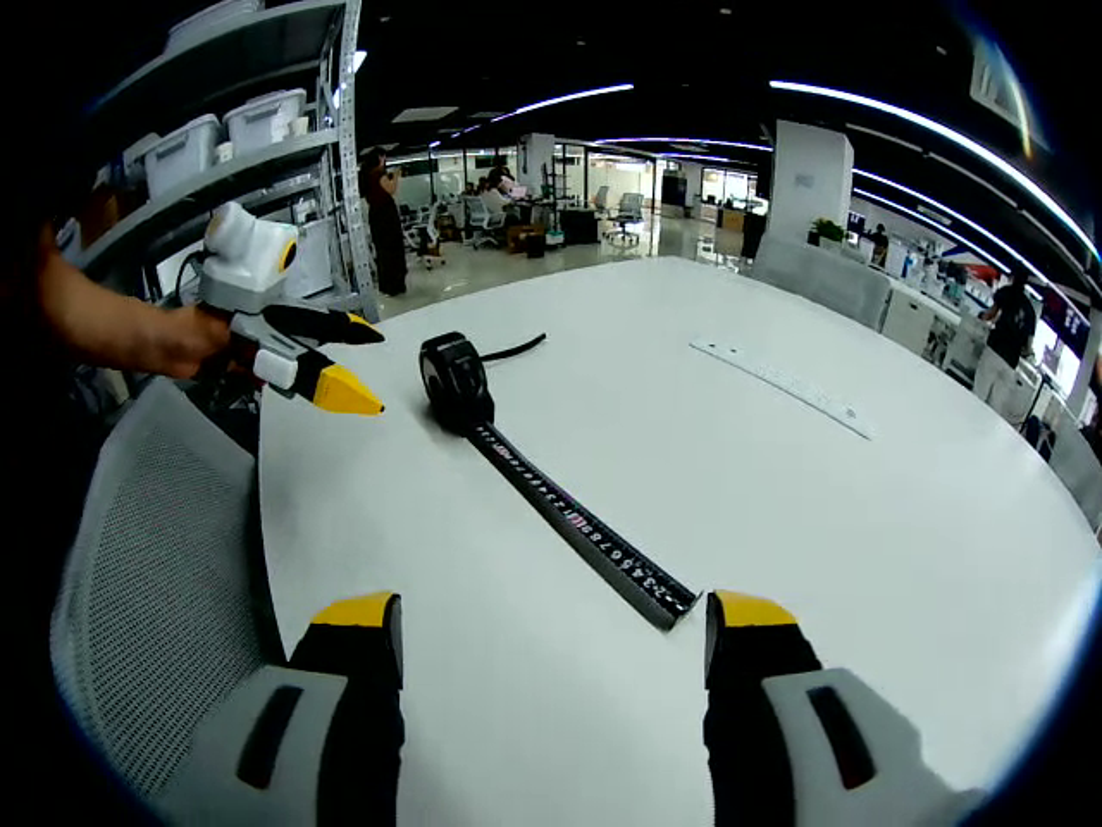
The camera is 8.6 inches above the table.
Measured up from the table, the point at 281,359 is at 5.6 inches.
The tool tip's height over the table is 3.6 inches.
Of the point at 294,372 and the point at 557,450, the point at 557,450 is lower.
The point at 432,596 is 0.0 inches above the table.
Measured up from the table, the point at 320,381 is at 4.8 inches.
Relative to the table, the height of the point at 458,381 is 2.2 inches.
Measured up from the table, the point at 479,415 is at 0.7 inches.
